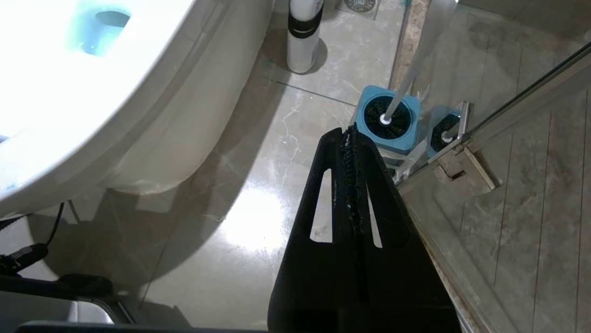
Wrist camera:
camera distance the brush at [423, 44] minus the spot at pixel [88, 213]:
-0.29 m
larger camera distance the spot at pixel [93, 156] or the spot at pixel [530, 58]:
the spot at pixel [530, 58]
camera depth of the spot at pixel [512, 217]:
0.68 m
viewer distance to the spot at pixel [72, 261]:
0.64 m
